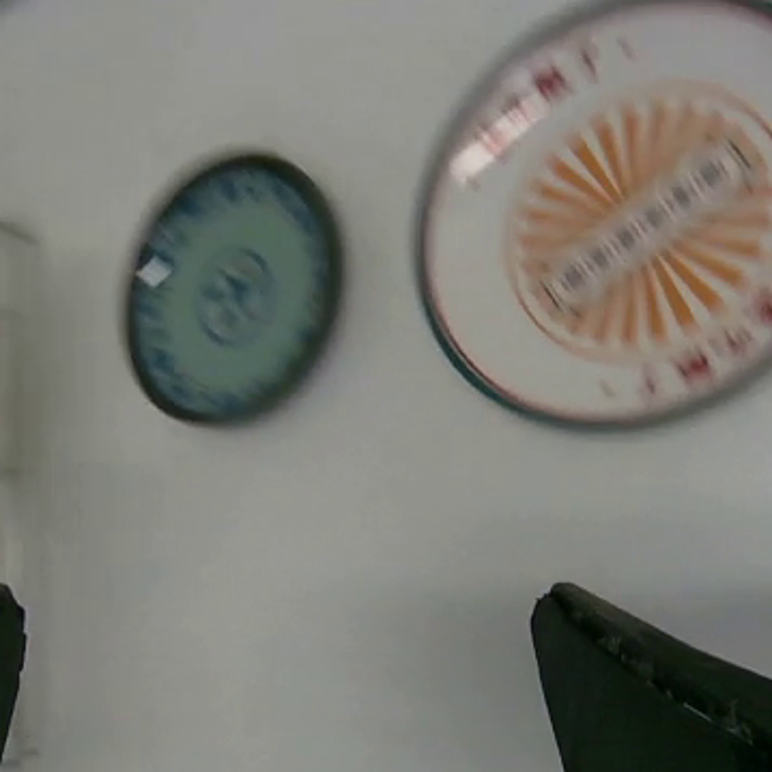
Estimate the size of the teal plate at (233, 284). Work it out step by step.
Actual span ≈ 14.8 cm
Edges: (207, 425), (261, 153)
Apparent span = √((261 − 207)² + (425 − 153)²) = 277 px
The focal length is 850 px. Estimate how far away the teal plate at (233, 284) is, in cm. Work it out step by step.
Distance = focal length × actual span ÷ apparent span = 850 × 14.8 ÷ 277 = 45.4 cm
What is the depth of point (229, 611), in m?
0.47
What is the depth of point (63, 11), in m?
0.59
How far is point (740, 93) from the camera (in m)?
0.32
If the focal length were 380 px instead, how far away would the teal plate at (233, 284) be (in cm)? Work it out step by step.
Distance = focal length × actual span ÷ apparent span = 380 × 14.8 ÷ 277 = 20.3 cm
